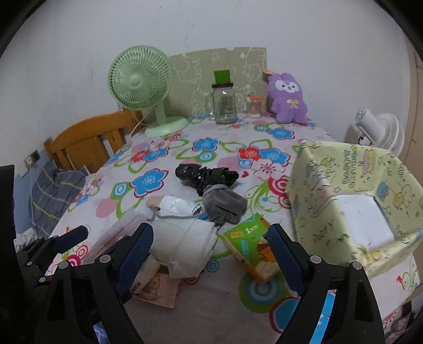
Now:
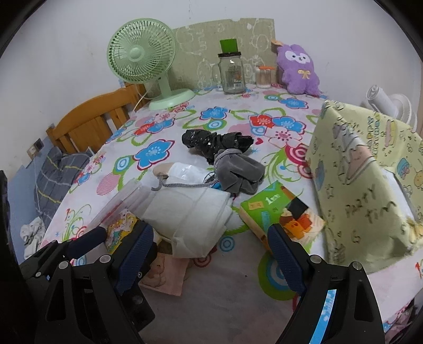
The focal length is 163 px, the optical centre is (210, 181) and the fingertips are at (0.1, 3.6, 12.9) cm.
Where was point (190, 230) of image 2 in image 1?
[183, 254]
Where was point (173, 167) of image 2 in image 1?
[164, 200]
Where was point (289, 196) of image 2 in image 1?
[266, 226]
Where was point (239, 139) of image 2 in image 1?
[226, 175]
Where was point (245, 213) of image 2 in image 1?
[228, 240]
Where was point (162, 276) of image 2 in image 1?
[157, 291]
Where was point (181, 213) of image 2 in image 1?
[175, 241]
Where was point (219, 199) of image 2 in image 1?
[206, 228]
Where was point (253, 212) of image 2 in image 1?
[234, 240]
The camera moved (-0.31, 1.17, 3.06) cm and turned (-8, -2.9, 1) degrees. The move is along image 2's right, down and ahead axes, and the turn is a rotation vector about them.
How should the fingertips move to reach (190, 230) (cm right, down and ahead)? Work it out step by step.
Same point in image 1: (183, 254)
Lens distortion: small
Without the rotation = (183, 254) rotated by (8, 2.9, -1) degrees = (194, 228)
Shift in x = 194 − 190 = 4 px, too small to triangulate
Estimated depth ≈ 14.1 cm
Right of the camera ≈ -1.8 cm
Down from the camera ≈ 4.4 cm
From the fingertips = (right, down, depth) − fingertips = (-1.8, 4.4, 14.1) − (0.1, 3.6, 12.9) = (-1.9, 0.8, 1.2) cm
Would the fingertips close on that exact spot? maybe
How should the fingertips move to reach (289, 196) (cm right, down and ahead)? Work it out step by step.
Same point in image 1: (266, 226)
Lens distortion: too large to triangulate
Estimated depth ≈ 14.6 cm
Right of the camera ≈ 7.7 cm
Down from the camera ≈ 1.4 cm
From the fingertips = (right, down, depth) − fingertips = (7.7, 1.4, 14.6) − (0.1, 3.6, 12.9) = (7.6, -2.2, 1.7) cm
Would the fingertips close on that exact spot? no
